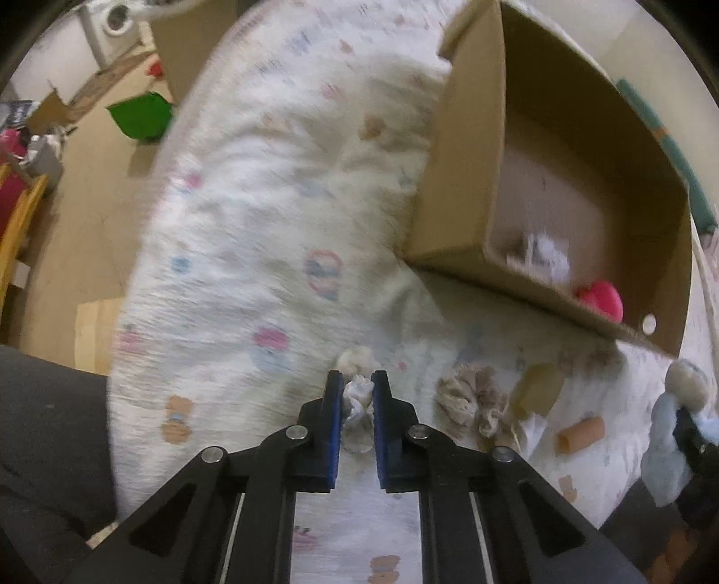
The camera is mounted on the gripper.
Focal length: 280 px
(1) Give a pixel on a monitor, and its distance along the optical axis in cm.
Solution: I don't see a monitor.
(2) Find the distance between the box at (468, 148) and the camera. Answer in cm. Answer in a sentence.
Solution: From where the picture was taken, the box at (468, 148) is about 10.5 centimeters away.
